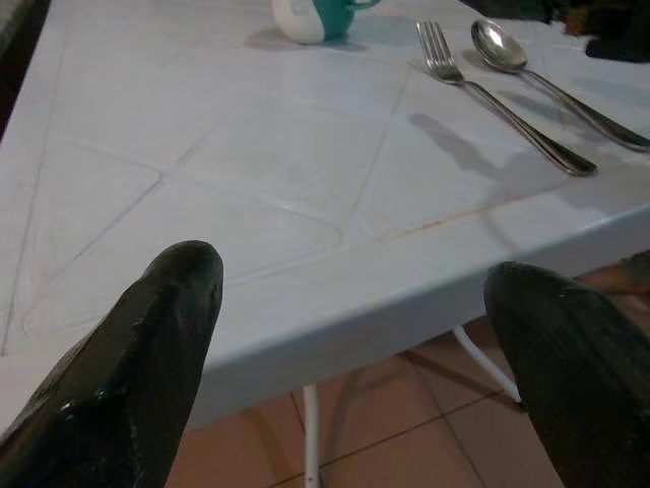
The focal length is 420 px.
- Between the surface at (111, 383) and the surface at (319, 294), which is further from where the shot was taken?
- The surface at (319, 294)
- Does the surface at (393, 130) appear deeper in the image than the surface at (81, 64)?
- No
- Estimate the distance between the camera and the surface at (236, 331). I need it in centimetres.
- About 15.2cm
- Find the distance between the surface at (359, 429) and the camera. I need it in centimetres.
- About 84.3cm
